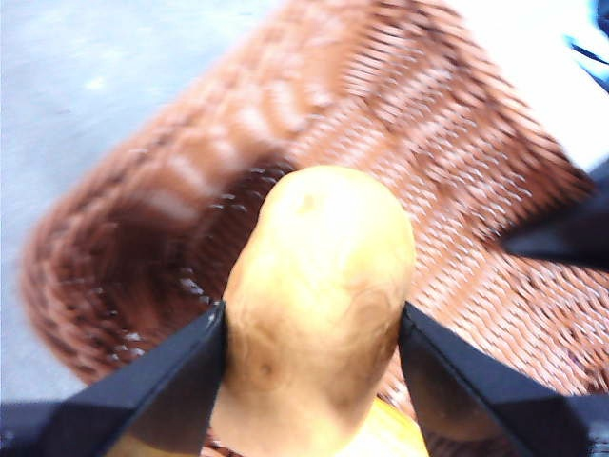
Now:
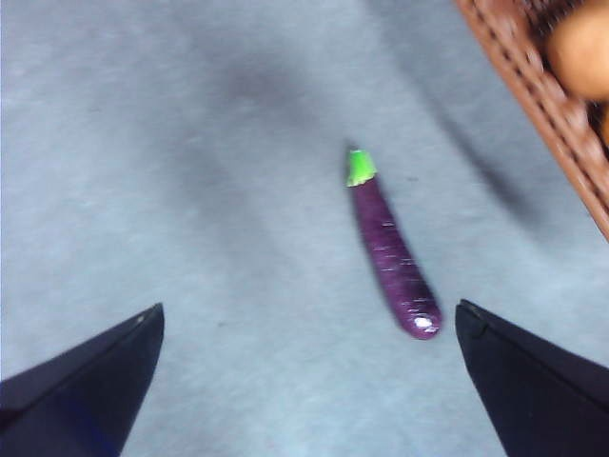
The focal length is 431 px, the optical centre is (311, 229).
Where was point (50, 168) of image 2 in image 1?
out of view
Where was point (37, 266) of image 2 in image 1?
out of view
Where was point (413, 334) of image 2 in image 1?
out of view
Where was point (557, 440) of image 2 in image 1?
on the gripper
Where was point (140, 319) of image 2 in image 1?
on the gripper
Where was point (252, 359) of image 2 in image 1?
out of view
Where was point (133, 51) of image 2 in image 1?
out of view
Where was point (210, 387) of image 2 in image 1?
out of view
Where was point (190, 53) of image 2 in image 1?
out of view
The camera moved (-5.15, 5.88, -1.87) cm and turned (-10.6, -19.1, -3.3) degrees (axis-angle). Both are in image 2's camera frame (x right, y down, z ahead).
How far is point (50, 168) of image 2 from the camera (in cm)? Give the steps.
In image 1: out of view, so can't triangulate
Depth: about 41.5 cm
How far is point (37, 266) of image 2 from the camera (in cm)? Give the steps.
In image 1: out of view, so can't triangulate
Depth: about 40.1 cm
